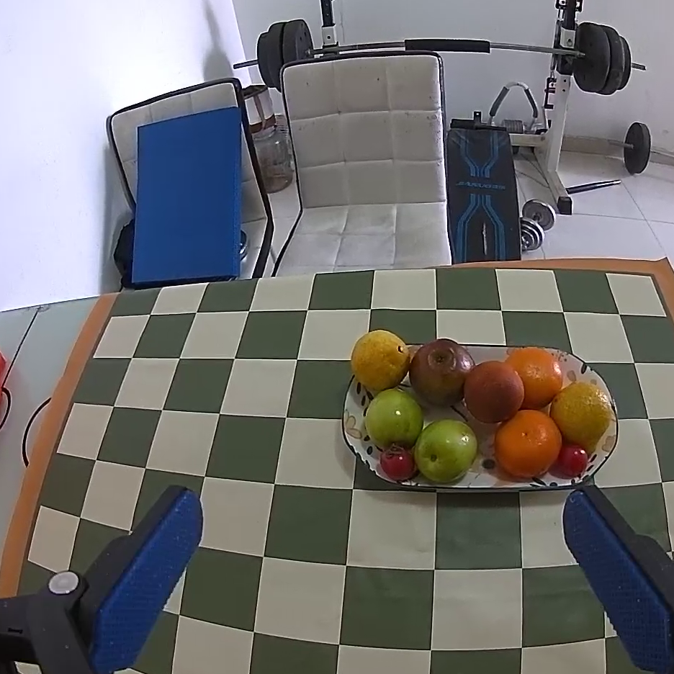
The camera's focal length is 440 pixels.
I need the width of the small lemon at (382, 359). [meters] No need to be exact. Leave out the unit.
0.06
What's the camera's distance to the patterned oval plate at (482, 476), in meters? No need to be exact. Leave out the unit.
0.39
